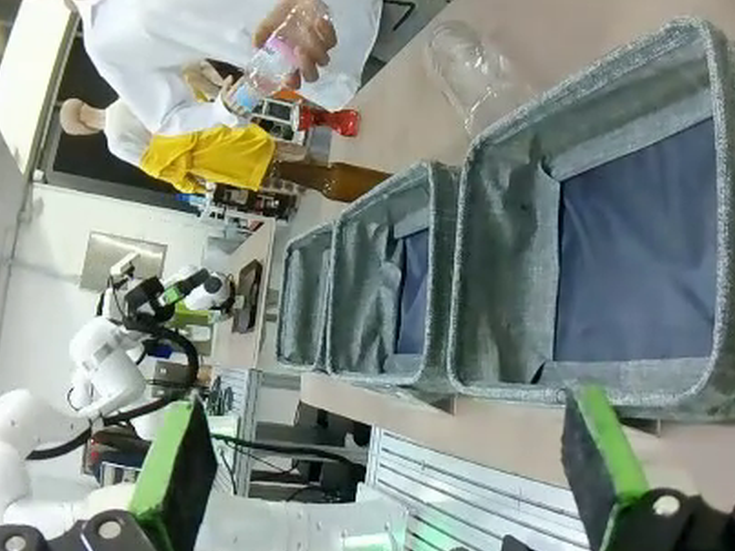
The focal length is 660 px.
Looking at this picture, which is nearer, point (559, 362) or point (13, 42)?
point (559, 362)

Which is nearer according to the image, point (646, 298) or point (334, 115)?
point (646, 298)

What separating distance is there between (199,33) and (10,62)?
3.76 m

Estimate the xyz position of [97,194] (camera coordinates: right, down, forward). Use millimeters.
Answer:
(-2247, -654, 5164)

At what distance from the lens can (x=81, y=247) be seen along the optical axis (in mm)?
5075

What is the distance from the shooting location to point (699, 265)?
0.40m

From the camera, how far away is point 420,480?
1.05m

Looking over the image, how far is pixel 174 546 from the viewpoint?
109 mm

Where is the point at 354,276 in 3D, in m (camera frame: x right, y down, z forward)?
(-0.018, 0.001, 0.915)

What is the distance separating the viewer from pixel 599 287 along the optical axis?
1.629 feet

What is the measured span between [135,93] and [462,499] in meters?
1.26

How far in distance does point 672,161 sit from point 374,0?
115.7 centimetres

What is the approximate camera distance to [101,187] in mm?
5173

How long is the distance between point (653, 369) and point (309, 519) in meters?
0.78

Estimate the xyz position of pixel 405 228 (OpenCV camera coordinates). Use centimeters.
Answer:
(5.0, -6.1, 86.7)

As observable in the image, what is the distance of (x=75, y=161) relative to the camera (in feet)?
16.67

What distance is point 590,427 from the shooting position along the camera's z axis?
119 mm

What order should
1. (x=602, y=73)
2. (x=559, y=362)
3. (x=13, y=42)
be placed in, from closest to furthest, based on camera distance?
(x=602, y=73)
(x=559, y=362)
(x=13, y=42)

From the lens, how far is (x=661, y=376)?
412mm

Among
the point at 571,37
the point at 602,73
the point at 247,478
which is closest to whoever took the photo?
the point at 602,73

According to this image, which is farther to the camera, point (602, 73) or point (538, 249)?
point (538, 249)

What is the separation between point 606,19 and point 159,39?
3.965 feet

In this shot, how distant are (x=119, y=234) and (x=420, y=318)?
4.91 m
